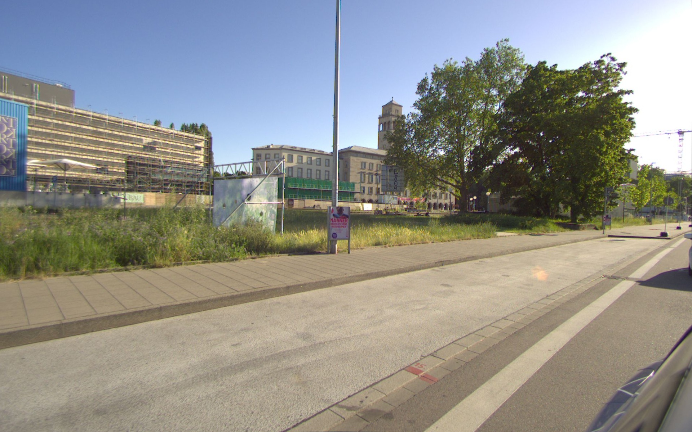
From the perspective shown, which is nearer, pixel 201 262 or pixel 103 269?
pixel 103 269

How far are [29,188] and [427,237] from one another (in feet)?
133

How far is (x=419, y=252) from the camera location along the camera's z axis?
1029 centimetres

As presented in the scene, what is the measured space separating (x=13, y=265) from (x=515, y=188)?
1440 inches

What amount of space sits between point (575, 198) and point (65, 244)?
105ft

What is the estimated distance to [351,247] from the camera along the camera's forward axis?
10.5 meters

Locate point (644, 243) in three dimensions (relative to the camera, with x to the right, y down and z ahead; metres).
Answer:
(16.30, 1.64, 19.20)

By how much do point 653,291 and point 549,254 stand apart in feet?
18.2

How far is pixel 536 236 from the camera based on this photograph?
1836 cm

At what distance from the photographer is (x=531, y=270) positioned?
369 inches

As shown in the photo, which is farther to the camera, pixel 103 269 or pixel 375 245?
pixel 375 245

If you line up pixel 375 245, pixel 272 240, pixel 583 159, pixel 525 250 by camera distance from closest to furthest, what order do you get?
1. pixel 272 240
2. pixel 375 245
3. pixel 525 250
4. pixel 583 159

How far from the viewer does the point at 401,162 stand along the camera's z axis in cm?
4895

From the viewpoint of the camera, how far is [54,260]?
19.5ft

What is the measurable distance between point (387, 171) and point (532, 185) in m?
18.6

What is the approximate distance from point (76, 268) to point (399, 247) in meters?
8.34

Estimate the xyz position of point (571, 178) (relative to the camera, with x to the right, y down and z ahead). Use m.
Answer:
(21.99, -3.04, 34.16)

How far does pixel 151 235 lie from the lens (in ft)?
25.1

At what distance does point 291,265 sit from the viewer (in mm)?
7424

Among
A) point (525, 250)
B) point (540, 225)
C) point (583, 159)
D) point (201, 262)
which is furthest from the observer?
point (583, 159)

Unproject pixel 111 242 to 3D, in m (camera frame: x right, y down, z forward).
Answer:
(-4.54, 0.59, 7.08)

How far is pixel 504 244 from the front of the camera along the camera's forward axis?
1377 cm

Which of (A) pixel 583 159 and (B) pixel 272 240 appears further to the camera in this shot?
(A) pixel 583 159
